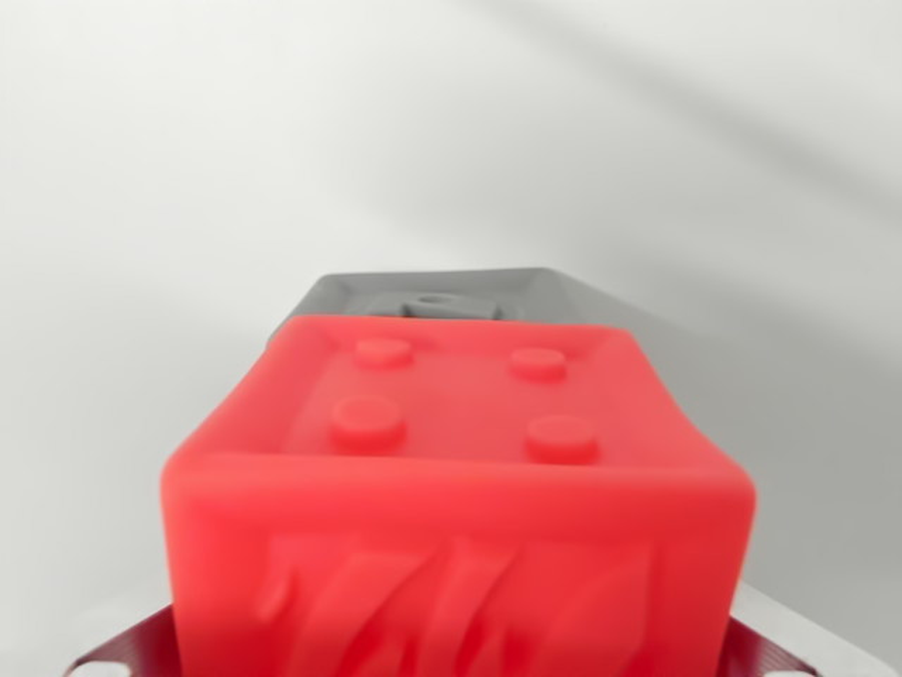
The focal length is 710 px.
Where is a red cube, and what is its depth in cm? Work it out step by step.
Pixel: (417, 497)
Endpoints: (164, 497), (753, 497)
Size in pixels = 753 - 164 = 589 px
Actual size ≈ 5.6 cm
Depth = focal length × actual size / size in pixels = 710 × 5.6 / 589 = 6.8 cm
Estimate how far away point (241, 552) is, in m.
0.069
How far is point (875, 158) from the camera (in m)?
0.158
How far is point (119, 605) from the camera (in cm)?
8.5
